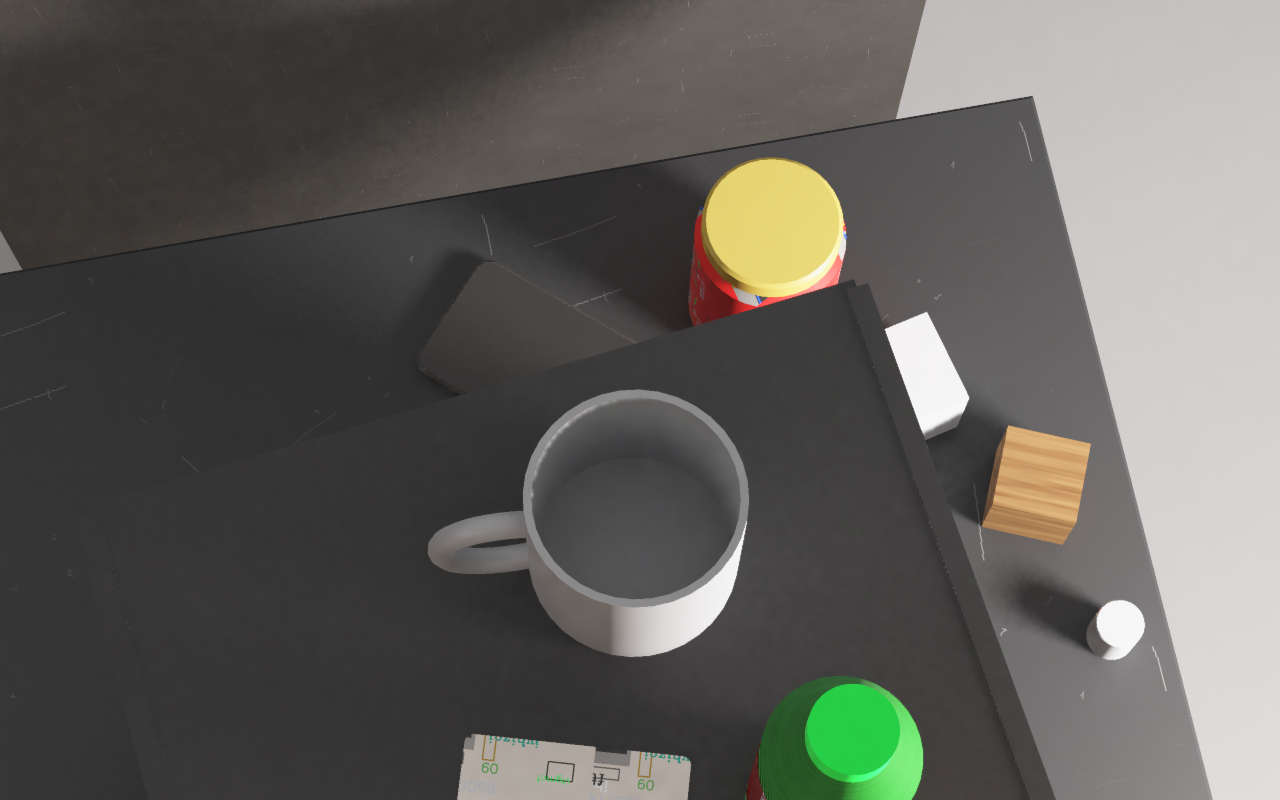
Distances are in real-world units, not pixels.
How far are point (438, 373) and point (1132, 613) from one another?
372 mm

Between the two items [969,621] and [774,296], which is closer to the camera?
[969,621]

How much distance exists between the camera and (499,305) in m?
1.442

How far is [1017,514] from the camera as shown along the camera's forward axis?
138.4cm

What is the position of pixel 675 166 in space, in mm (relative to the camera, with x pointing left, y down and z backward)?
(-19, -124, -1476)

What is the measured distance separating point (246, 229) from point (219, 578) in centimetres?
88.9

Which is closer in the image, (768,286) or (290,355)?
(768,286)

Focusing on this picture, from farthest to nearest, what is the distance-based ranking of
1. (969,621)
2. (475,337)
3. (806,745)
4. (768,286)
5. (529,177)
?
(529,177) > (475,337) > (768,286) > (969,621) > (806,745)

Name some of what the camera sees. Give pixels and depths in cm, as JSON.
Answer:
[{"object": "bottle", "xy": [838, 745], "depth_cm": 89.6}, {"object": "jar", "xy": [764, 238], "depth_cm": 133.6}]

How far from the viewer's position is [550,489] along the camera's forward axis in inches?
41.72

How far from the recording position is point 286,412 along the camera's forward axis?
143.1 centimetres

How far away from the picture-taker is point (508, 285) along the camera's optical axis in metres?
1.445

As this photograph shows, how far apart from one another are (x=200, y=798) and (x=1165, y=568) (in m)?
1.421

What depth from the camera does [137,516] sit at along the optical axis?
107.5cm

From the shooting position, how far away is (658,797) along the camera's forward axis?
104.3cm

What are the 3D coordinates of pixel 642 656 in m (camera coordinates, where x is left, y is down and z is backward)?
(-0.001, 0.098, -1.061)

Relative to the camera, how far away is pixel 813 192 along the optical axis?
134.4 cm

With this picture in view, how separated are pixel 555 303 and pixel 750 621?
41.0 centimetres
